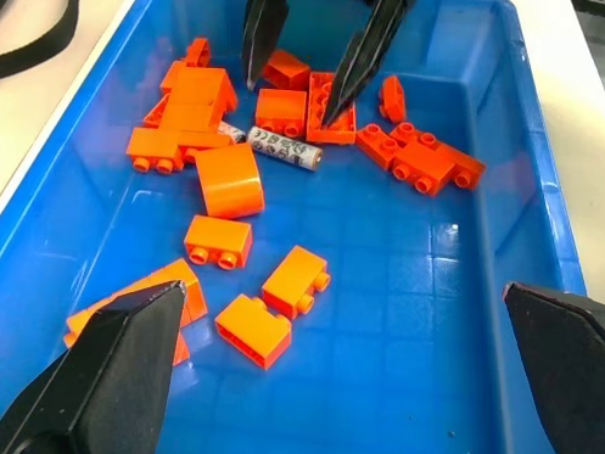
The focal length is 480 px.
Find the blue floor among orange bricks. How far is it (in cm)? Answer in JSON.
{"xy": [343, 407], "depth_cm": 20.3}
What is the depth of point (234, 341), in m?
0.212
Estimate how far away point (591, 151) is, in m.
0.306
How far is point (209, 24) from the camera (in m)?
0.323
